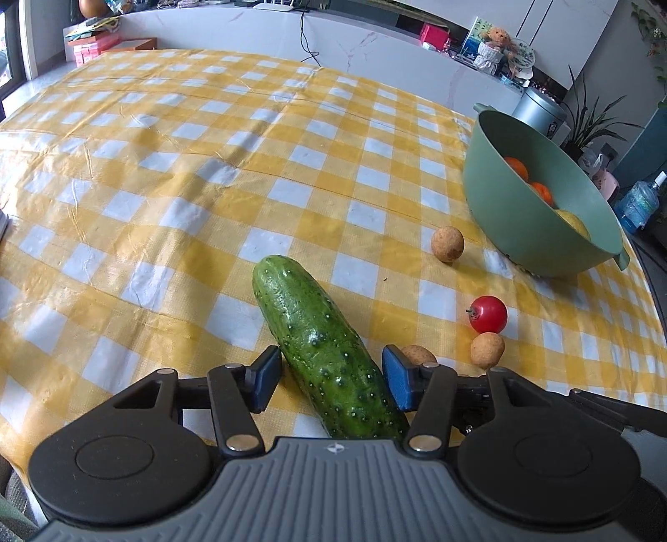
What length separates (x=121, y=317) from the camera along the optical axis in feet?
0.500

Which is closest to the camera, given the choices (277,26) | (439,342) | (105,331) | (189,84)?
(105,331)

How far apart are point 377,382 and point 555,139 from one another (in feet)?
6.531

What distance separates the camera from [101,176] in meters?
0.205

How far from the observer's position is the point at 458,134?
0.384 m

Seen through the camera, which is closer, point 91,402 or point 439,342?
point 91,402

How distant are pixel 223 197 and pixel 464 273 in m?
0.198

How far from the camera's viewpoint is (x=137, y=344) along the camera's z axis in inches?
5.80

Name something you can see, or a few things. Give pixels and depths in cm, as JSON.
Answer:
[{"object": "bumpy green cucumber", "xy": [325, 350], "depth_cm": 13.4}, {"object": "yellow-checked worktop", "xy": [166, 166], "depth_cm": 22.6}]

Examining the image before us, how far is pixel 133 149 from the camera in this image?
229 millimetres

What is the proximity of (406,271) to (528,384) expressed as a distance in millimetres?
147

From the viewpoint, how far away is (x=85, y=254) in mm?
167

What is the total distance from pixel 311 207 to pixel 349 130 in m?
0.139

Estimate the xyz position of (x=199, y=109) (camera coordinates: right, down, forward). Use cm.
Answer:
(-15.0, -18.7, 28.4)

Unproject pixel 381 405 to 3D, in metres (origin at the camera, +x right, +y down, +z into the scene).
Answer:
(0.020, 0.054, 0.124)

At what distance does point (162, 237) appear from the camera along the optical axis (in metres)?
0.185

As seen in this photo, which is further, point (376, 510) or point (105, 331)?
point (105, 331)

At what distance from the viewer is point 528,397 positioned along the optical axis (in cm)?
7.6
